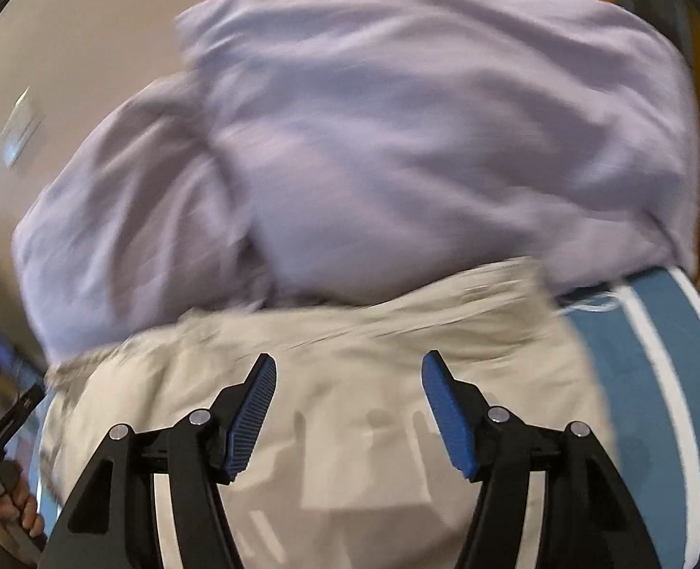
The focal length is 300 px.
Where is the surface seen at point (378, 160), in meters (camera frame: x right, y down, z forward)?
(0.020, -0.087, 0.193)

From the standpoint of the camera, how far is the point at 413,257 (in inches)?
8.89

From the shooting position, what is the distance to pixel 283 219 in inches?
9.37

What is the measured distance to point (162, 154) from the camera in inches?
9.57

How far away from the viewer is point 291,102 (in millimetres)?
202

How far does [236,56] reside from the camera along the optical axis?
0.19m

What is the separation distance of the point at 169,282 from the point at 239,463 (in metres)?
0.28

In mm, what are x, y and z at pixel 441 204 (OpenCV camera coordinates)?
(66, -57, 198)

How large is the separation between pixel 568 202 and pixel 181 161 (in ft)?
1.28

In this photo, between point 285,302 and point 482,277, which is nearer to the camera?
point 482,277

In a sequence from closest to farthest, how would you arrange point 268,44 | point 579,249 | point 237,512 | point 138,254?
1. point 237,512
2. point 268,44
3. point 579,249
4. point 138,254

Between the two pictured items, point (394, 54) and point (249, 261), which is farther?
point (249, 261)

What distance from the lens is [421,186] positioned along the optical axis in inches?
7.63

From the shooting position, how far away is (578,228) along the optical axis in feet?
0.69

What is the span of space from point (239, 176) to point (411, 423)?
0.770ft

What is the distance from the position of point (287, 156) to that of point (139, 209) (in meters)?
0.19

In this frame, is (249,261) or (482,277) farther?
(249,261)

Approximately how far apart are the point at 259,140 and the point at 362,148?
3.53 inches

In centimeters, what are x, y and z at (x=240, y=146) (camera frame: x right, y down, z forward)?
(-9.3, -11.8, 21.8)

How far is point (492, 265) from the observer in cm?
21.2

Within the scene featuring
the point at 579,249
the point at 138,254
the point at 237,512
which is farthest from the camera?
the point at 138,254

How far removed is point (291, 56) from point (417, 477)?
0.30m

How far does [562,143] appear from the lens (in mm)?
176
